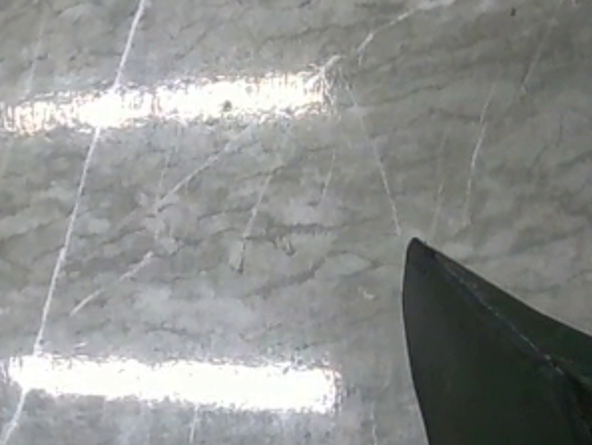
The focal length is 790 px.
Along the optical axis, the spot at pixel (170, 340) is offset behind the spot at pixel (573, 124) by 4cm.
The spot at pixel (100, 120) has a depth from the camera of 31cm.
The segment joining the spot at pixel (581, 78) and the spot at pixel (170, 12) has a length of 15cm.
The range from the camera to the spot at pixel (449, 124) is 28cm.
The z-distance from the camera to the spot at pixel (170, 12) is 30cm.
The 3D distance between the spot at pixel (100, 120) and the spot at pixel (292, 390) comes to 13cm.
